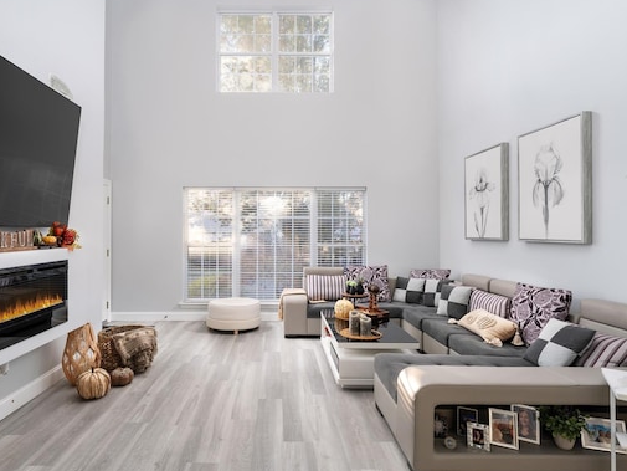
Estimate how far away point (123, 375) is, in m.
3.439
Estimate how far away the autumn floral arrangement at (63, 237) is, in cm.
336.3
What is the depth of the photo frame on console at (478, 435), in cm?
218.6
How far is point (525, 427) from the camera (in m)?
2.184
